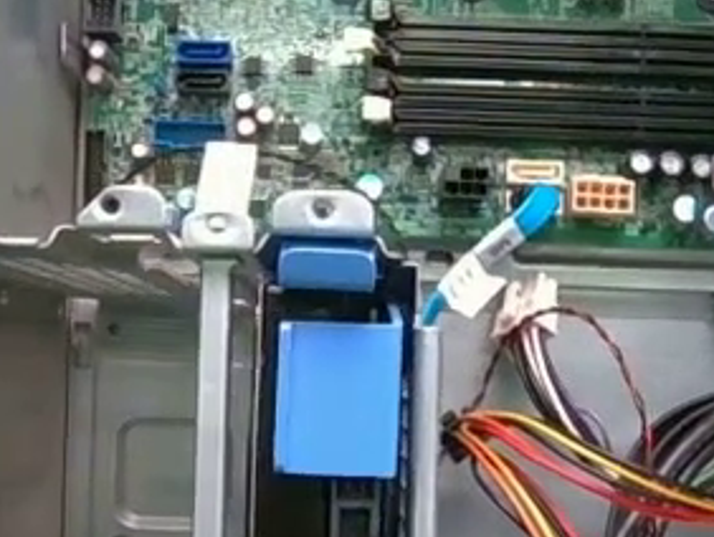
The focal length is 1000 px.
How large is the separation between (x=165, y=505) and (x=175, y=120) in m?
0.122

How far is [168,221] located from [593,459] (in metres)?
0.139

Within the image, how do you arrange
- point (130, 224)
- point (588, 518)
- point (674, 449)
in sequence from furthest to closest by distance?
point (588, 518) > point (674, 449) > point (130, 224)

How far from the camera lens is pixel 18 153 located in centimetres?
26.2

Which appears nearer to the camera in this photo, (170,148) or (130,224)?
(130,224)

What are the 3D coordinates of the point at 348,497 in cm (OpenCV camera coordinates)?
(-0.2, 4.0, 17.2)

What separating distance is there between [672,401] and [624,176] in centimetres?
7.4

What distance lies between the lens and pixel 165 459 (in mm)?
319

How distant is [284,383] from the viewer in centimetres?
16.7

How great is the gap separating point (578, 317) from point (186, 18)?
0.155 meters

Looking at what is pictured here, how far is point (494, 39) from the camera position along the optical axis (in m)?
0.316

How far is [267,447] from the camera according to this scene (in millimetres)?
171

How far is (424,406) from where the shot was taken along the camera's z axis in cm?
18.0

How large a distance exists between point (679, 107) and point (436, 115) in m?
0.074

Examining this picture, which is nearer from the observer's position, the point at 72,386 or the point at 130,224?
the point at 130,224

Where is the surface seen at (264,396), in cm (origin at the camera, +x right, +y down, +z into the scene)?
(-1.6, 2.2, 17.3)

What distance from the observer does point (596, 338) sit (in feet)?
1.058

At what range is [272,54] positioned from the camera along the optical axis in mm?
318

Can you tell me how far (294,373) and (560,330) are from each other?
0.559 feet

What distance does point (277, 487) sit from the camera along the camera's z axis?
0.171m

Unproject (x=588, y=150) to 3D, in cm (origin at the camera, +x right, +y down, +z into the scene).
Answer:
(7.1, -3.6, 31.5)

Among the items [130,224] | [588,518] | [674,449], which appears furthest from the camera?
[588,518]

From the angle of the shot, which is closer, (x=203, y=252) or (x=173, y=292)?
(x=203, y=252)
